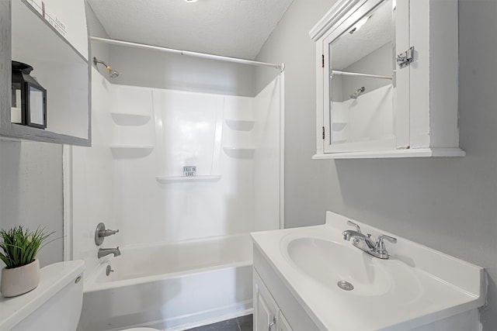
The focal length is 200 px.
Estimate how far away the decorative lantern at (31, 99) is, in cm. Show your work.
Endpoints: (28, 64), (28, 126)
Physical size ≈ 24.0 cm
Size in pixels = 126 - 64 = 62 px
Distance from the camera = focal length × physical size / size in pixels = 200 × 24.0 / 62 = 77.4 cm
